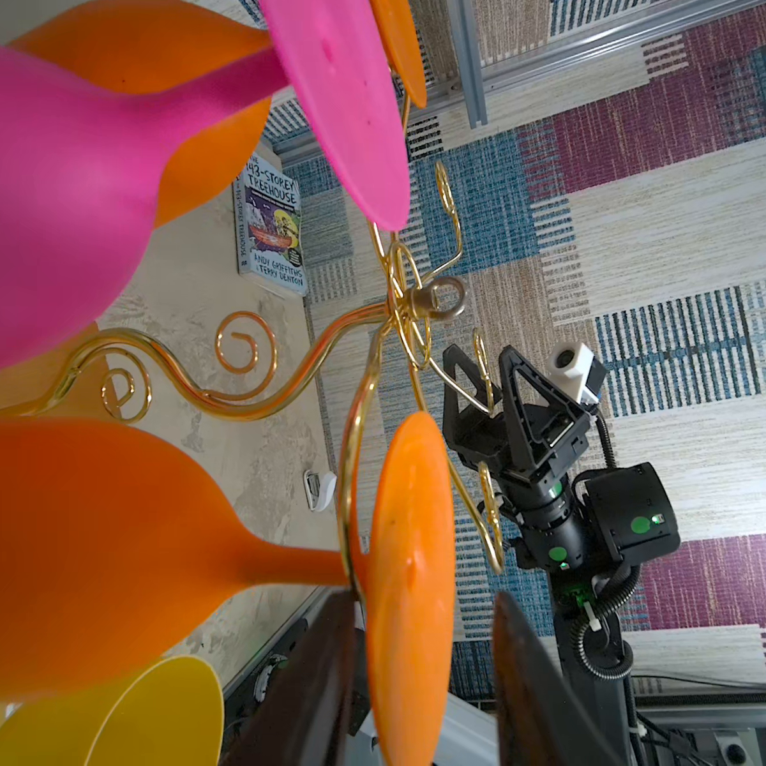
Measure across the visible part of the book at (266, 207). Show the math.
True size ≈ 19.3 cm
Edges: (263, 160), (272, 281)
Size in the image = √((272 − 263)² + (281 − 160)²) = 121 px
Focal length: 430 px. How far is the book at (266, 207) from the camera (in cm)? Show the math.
Depth = focal length × true size / size in the image = 430 × 19.3 / 121 = 68.6 cm
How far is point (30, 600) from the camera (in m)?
0.105
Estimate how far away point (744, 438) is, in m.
0.667
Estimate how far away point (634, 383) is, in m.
0.703
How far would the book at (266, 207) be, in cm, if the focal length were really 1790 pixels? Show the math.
Depth = focal length × true size / size in the image = 1790 × 19.3 / 121 = 285.5 cm
